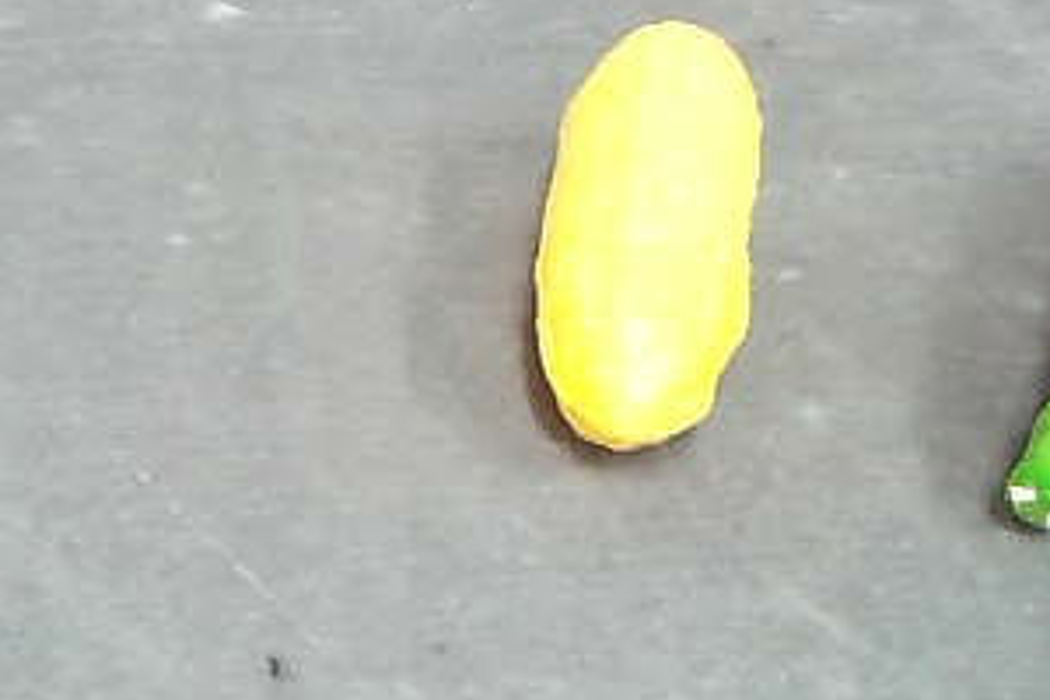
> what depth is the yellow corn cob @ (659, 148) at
32.2 cm
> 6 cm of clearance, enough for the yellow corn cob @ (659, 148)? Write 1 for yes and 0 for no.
1
